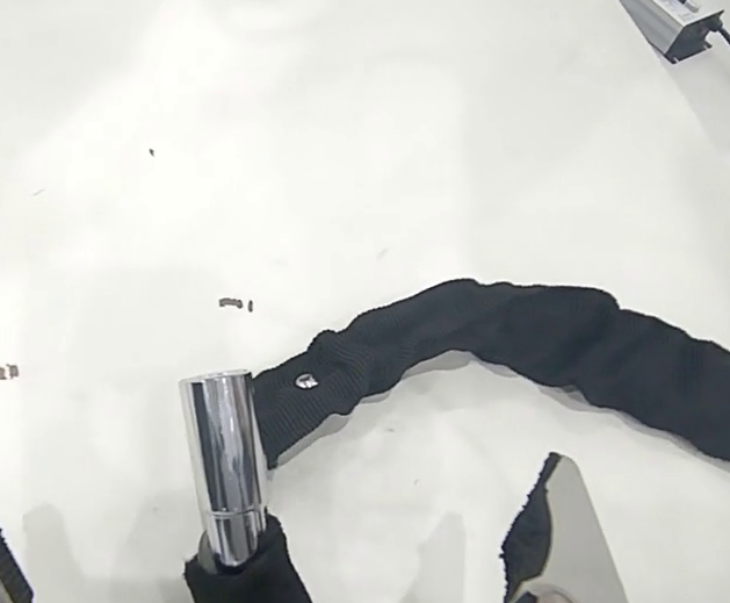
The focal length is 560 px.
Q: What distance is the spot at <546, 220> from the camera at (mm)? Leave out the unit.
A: 235
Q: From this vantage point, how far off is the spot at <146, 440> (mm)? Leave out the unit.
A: 161
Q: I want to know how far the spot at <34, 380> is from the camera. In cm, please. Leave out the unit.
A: 16.6
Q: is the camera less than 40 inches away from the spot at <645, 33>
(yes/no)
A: no
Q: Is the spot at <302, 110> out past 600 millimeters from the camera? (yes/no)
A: no
